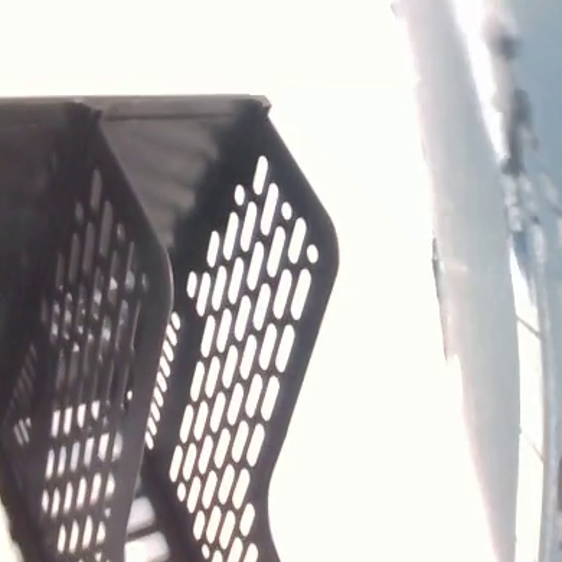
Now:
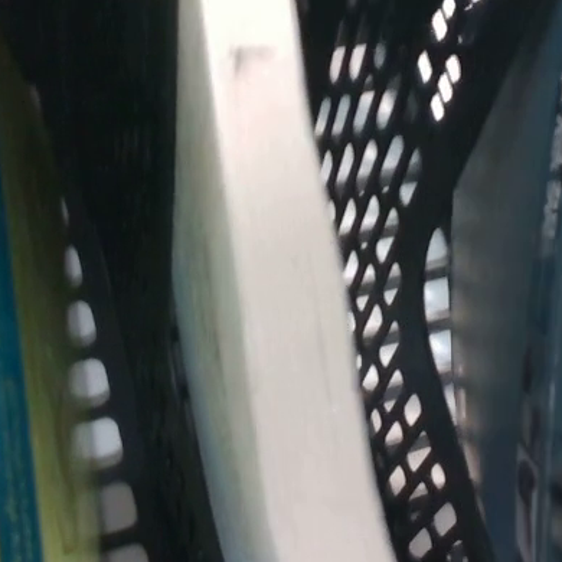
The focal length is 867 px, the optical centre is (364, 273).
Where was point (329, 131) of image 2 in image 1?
[52, 473]
